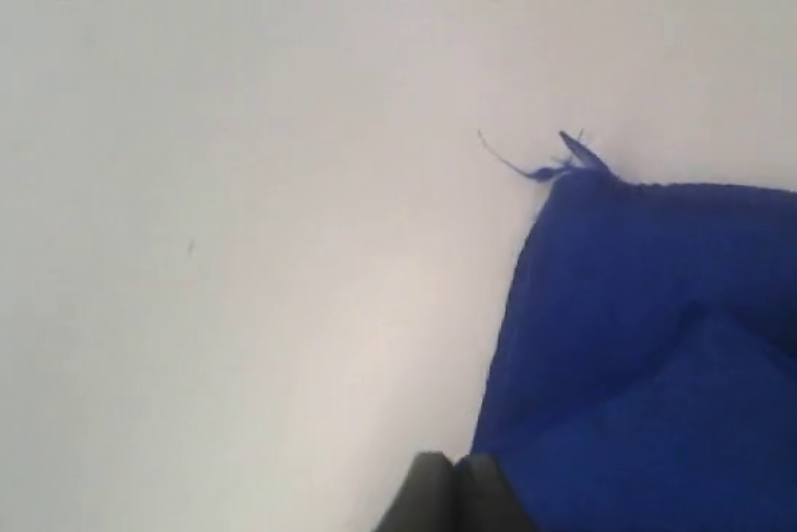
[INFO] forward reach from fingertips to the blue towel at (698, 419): 9 centimeters
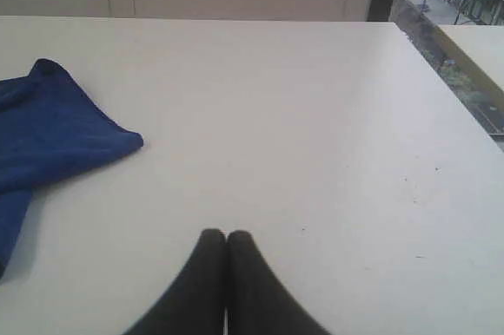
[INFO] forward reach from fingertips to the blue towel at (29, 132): 29 centimeters
